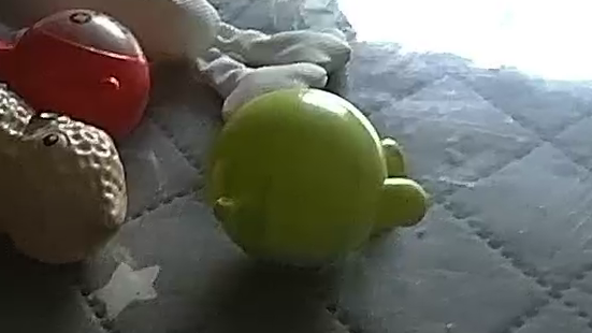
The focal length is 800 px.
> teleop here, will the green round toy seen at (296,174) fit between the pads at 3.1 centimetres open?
no
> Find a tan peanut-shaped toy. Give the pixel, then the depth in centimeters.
(27,185), 21.6 centimetres
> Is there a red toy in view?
yes
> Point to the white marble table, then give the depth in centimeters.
not in the image
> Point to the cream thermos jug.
not visible
